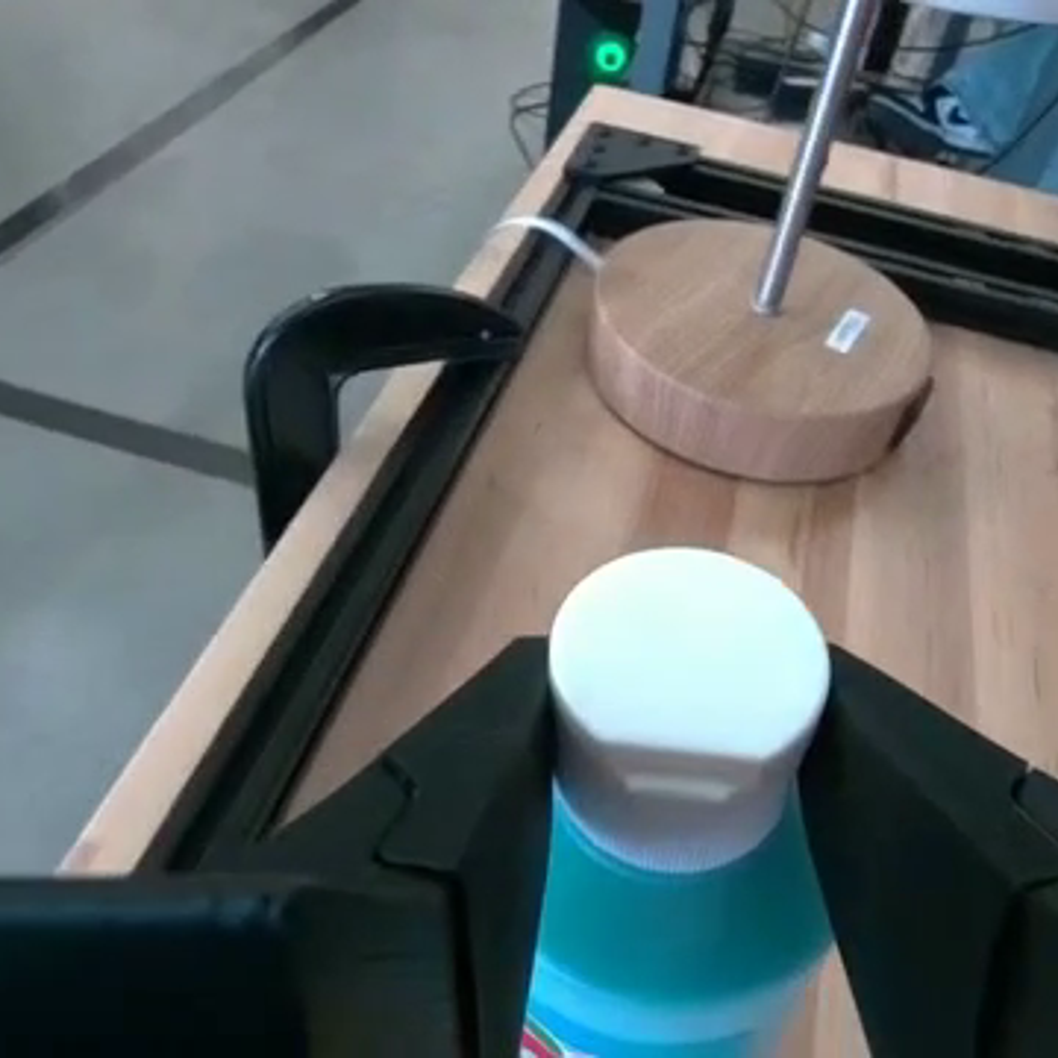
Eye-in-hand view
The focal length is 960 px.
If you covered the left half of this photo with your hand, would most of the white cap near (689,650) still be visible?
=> Yes.
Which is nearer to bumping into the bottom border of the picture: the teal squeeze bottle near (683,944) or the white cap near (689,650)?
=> The teal squeeze bottle.
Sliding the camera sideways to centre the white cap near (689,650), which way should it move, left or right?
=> Right.
